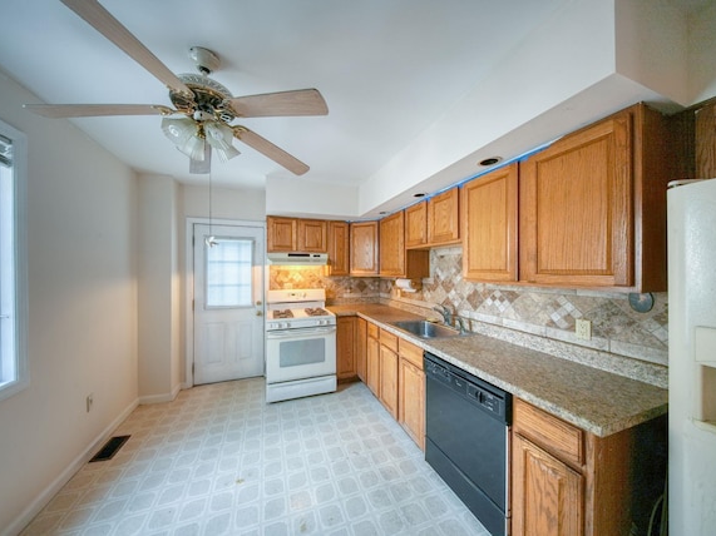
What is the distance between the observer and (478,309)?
7.16 feet

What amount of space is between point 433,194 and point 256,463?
2623mm

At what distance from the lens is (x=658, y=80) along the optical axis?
3.24 ft

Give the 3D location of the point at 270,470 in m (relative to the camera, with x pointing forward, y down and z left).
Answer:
(1.80, 1.47, 0.64)

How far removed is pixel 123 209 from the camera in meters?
2.40

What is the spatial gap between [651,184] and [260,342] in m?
3.69

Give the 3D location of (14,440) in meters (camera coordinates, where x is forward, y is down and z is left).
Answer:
(1.33, 0.96, 1.92)

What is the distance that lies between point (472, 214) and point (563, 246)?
0.65 meters

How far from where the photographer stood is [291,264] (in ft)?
10.7

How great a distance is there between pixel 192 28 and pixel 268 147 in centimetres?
52

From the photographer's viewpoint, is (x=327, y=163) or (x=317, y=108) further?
(x=327, y=163)

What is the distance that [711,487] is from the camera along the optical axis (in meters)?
0.79

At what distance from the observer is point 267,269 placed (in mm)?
3271

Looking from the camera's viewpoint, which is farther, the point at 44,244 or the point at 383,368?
the point at 383,368

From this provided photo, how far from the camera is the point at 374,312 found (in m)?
3.11

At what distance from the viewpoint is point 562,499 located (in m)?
1.05

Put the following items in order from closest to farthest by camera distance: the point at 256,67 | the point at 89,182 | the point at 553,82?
the point at 553,82 < the point at 256,67 < the point at 89,182

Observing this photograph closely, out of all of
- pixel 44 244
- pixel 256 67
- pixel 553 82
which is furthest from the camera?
pixel 44 244

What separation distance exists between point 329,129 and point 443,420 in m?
2.21

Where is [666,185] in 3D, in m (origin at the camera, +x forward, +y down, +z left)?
(1.09, -0.34, -1.28)

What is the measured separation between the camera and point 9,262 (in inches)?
52.5

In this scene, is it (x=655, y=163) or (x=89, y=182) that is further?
(x=89, y=182)

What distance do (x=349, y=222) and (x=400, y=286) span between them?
45.3 inches
